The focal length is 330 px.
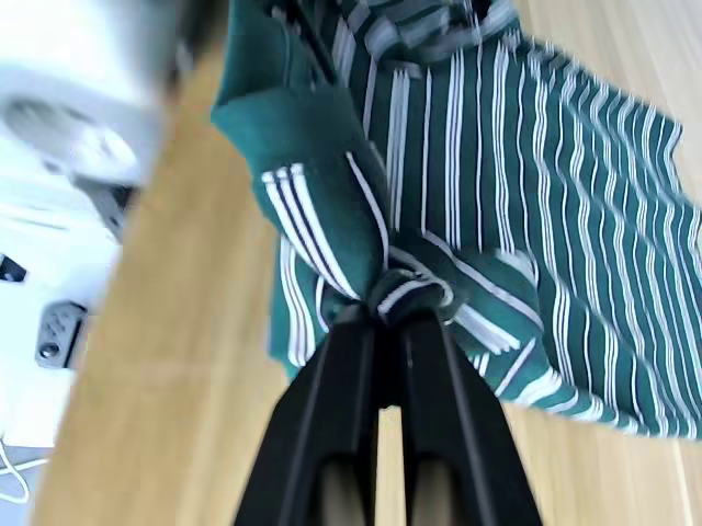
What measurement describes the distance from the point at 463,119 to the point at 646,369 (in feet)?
0.74

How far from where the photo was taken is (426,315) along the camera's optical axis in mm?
78

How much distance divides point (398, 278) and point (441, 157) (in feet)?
0.54

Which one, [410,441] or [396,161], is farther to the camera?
[396,161]

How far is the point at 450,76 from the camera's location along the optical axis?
236 mm

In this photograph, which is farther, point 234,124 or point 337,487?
point 234,124

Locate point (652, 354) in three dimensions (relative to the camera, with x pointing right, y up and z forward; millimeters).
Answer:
(224, -57, 252)

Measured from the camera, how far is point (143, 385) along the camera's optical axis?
13.7cm

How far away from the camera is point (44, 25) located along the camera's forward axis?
0.406ft

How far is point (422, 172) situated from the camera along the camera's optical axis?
21.0cm

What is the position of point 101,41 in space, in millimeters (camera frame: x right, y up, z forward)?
(-104, 97, 134)

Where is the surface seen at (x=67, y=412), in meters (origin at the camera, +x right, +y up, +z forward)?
(-0.108, -0.050, 0.124)

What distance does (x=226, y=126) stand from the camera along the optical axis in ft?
0.33

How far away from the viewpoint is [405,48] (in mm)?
221

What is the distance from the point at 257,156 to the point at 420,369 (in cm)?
7.5

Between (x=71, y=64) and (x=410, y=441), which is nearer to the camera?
(x=410, y=441)

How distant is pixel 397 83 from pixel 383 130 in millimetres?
38

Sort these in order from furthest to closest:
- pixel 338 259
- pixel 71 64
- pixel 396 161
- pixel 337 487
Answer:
pixel 396 161, pixel 71 64, pixel 338 259, pixel 337 487

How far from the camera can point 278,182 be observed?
95mm

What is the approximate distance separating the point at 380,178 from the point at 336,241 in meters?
0.03

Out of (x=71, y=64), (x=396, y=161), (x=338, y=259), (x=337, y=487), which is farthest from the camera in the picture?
(x=396, y=161)

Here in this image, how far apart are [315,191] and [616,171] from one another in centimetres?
32.8

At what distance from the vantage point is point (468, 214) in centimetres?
21.7
